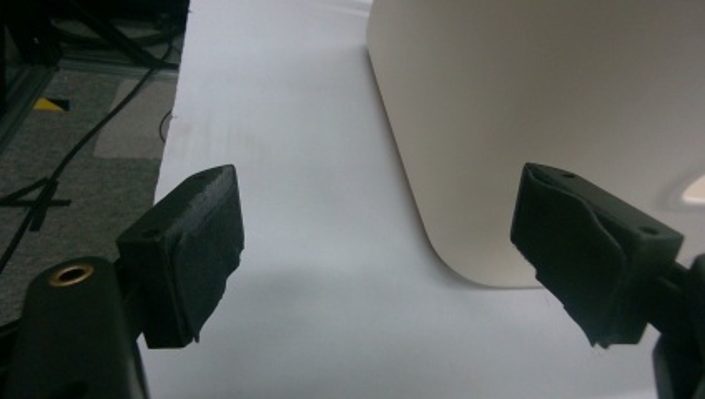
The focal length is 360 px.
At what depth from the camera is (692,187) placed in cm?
11.1

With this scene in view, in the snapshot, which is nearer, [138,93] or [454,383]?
[454,383]

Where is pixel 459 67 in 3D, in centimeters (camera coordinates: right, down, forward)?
(4.6, -5.6, 15.3)

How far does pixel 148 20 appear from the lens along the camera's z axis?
134.4cm

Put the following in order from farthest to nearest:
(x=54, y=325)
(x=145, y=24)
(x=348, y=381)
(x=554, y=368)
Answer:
(x=145, y=24) > (x=554, y=368) > (x=348, y=381) > (x=54, y=325)

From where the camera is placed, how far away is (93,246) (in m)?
0.793

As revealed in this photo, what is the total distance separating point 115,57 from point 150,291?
1.435 m

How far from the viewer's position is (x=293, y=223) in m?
0.179

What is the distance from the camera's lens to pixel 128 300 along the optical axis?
0.215 ft

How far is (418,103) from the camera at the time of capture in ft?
0.644

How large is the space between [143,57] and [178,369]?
1.322 m

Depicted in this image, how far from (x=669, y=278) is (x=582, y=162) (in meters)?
0.047

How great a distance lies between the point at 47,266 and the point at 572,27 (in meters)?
0.969

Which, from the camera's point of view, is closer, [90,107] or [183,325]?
[183,325]

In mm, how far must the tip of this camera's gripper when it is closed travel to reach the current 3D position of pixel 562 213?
51

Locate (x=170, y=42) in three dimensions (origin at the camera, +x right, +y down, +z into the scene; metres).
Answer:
(-0.654, -0.567, 1.287)

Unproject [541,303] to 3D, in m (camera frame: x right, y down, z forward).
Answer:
(0.098, 0.054, 0.187)

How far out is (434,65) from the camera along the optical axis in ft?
0.573

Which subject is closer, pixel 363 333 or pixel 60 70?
pixel 363 333

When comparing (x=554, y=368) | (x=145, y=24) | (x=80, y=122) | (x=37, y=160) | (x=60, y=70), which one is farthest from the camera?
(x=145, y=24)

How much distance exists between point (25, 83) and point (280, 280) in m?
1.312

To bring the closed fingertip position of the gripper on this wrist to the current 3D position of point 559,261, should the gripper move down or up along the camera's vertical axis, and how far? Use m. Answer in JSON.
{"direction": "down", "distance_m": 0.020}

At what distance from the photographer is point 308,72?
0.871 ft

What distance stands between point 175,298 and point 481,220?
0.392 ft

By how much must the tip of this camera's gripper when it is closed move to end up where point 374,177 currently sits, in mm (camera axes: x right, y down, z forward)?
(9, -9, 106)

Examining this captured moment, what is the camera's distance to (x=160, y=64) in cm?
119.8

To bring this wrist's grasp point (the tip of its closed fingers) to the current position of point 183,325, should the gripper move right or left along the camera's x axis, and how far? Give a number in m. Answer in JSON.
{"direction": "left", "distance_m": 0.039}
